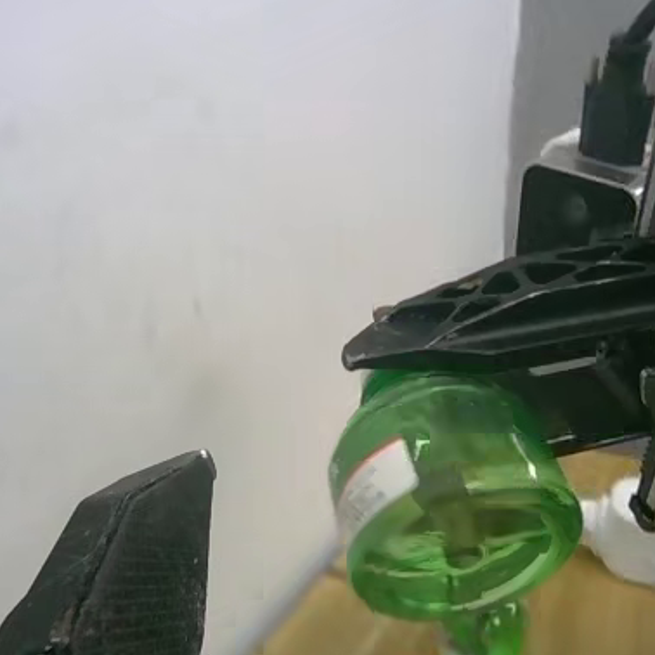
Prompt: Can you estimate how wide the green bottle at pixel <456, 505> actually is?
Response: 0.047 meters.

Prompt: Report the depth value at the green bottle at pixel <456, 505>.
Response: 0.117 meters.

